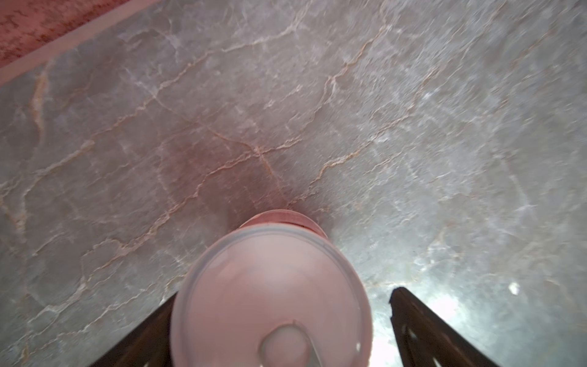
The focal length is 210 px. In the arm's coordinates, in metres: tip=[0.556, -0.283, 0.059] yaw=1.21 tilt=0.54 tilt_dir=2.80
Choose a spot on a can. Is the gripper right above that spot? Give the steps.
Can: at (270, 296)
Going straight down, the gripper lands at: (291, 298)
Gap right in the picture ≈ -0.008 m
Gap up in the picture ≈ 0.009 m
Picture right, in the arm's axes = (cos(yaw), sin(yaw)) = (cos(1.21), sin(1.21)) = (0.353, 0.936)
Picture up, in the arm's axes = (-sin(yaw), cos(yaw)) = (-0.936, 0.353)
Move = gap right × picture right + gap up × picture up = -0.008 × (0.353, 0.936) + 0.009 × (-0.936, 0.353) = (-0.011, -0.004) m
New position = tip + move = (0.556, -0.283) + (-0.011, -0.004) = (0.545, -0.287) m
Length of the move = √((-0.011)² + (-0.004)²) = 0.012 m
Lined up (within 0.02 m)? 0.012 < 0.02, so yes
